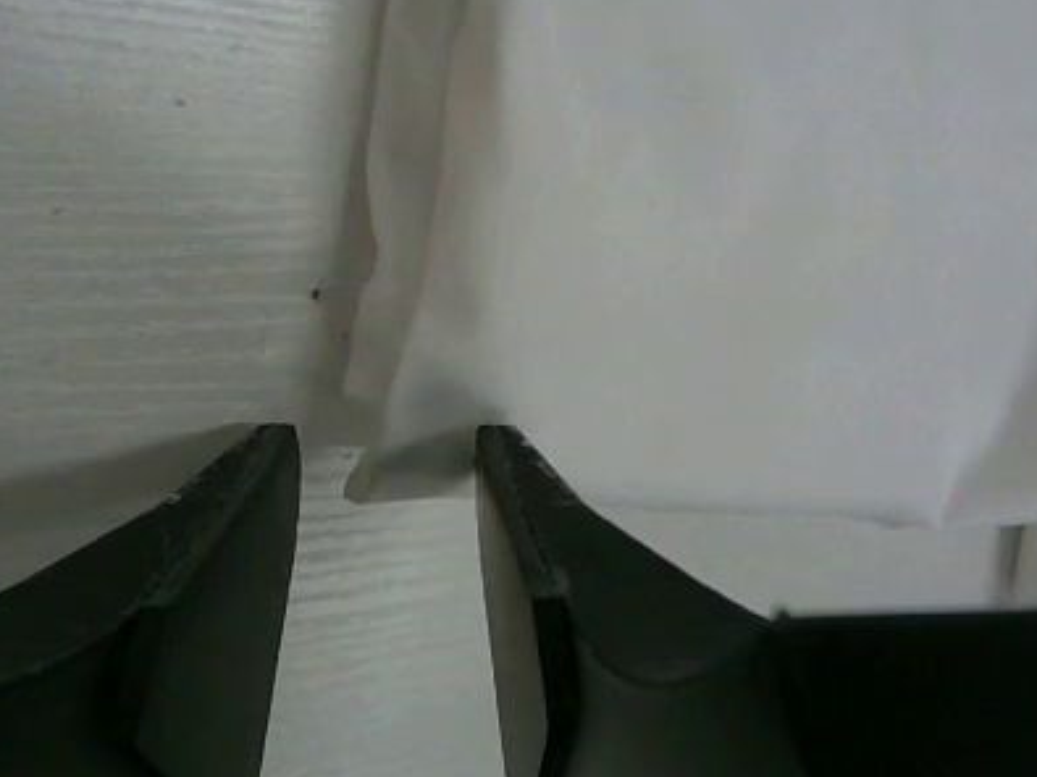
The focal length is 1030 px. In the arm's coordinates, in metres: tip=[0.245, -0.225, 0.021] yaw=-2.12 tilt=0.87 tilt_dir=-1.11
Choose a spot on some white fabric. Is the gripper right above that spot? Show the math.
White fabric: at (804, 190)
Where the gripper would land: (359, 438)
Offset right in the image ≈ 0.090 m
Offset up in the image ≈ 0.035 m
Image right, in the arm's axes = (cos(yaw), sin(yaw)) = (cos(-2.12), sin(-2.12)) = (-0.522, -0.853)
Image up, in the arm's axes = (-sin(yaw), cos(yaw)) = (0.853, -0.522)
Move = offset right × image right + offset up × image up = 0.090 × (-0.522, -0.853) + 0.035 × (0.853, -0.522) = (-0.017, -0.095) m
Goal = tip + move = (0.245, -0.225) + (-0.017, -0.095) = (0.228, -0.320) m
Length of the move = √((-0.017)² + (-0.095)²) = 0.097 m
Lined up (within 0.02 m)? 0.097 ≥ 0.02, so no
